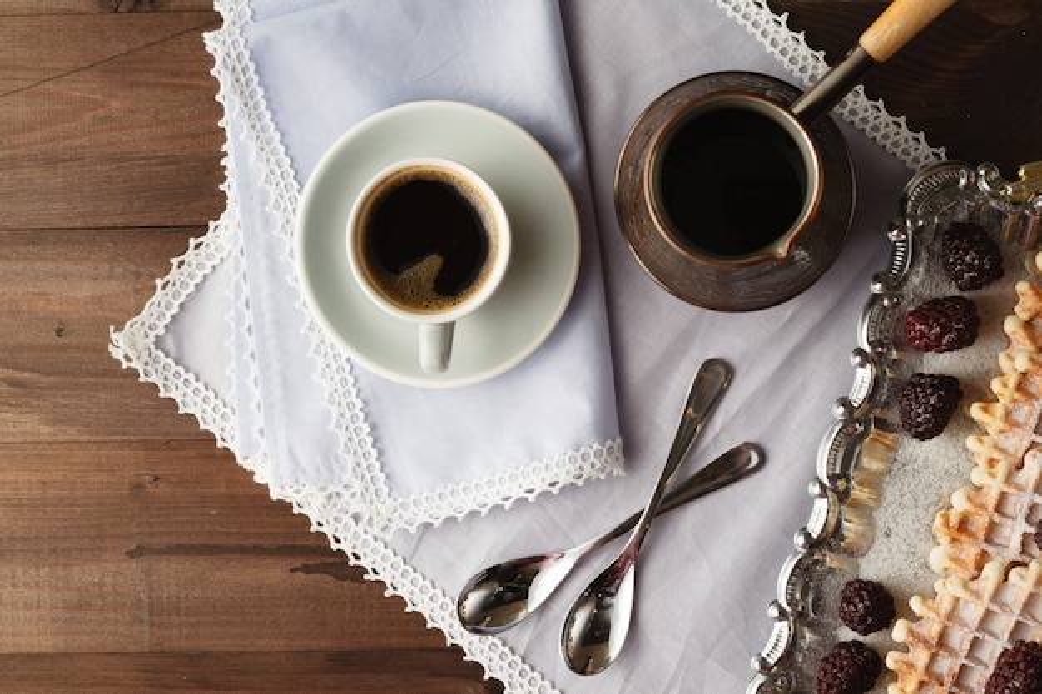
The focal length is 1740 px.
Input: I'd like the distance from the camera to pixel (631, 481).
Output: 71.3 cm
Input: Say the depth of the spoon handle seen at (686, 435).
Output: 70.5 cm
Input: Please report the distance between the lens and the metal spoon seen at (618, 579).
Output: 71.0 cm
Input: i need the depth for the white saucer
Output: 68.4 cm
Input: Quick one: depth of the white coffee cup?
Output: 68.0 cm
